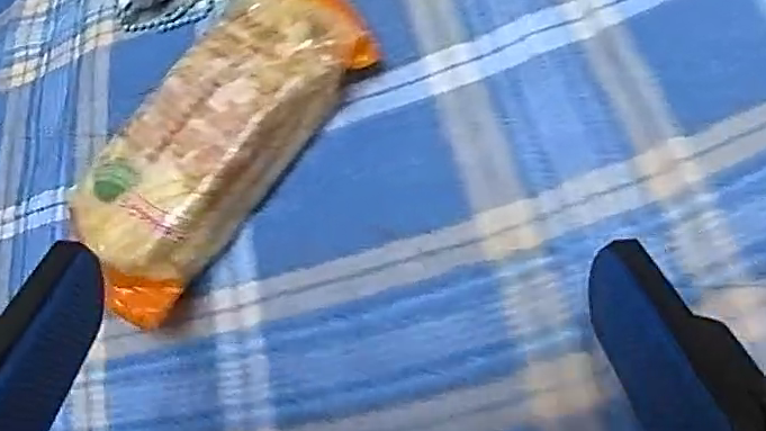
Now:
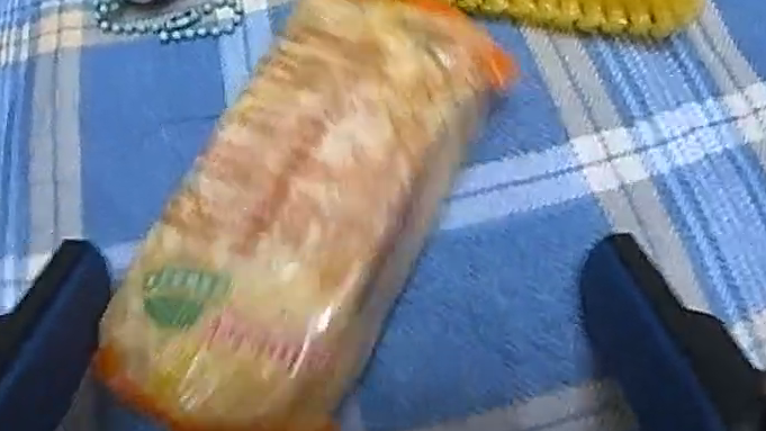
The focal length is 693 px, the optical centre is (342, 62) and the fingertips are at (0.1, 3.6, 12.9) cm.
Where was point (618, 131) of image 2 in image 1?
[461, 45]
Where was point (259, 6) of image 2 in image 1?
out of view
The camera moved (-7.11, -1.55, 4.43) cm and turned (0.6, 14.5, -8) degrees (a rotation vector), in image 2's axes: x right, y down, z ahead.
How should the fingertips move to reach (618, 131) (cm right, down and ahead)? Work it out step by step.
In image 1: (461, 45)
Lens distortion: large, but it mostly cancels out here
Corrected for the turn = (461, 45) rotated by (-0.6, -14.5, 8) degrees = (286, 57)
Disparity in x = 286 − 618 = -332 px
Pixels from centre = 286 − 342 = -56 px
Depth = (focal length × move right − pixels from centre × move ahead) / disparity = (693 × (-7.11) − (-56) × 4.43) / (-332) = (-4927.23 − (-248.08)) / (-332) = -4679.15 / (-332) = 14.1 cm
Right of the camera ≈ 6.0 cm
Down from the camera ≈ 1.5 cm
From the fingertips = (right, down, depth) − fingertips = (6.0, 1.5, 14.1) − (0.1, 3.6, 12.9) = (5.9, -2.1, 1.2) cm
Is that point where the fingertips would close? no
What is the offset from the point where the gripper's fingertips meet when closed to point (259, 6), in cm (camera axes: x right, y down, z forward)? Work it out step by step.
In image 1: out of view, so can't triangulate
Depth ≈ 16.5 cm
Right of the camera = (x − centre x) × depth / focal length = (259 − 342) × 16.5 / 693 = -2.0 cm
Down from the camera = (y − centre y) × depth / focal length = (6 − 62) × 16.5 / 693 = -1.3 cm
From the fingertips = (right, down, depth) − fingertips = (-2.0, -1.3, 16.5) − (0.1, 3.6, 12.9) = (-2.1, -4.9, 3.6) cm
Is that point where the fingertips would close? no
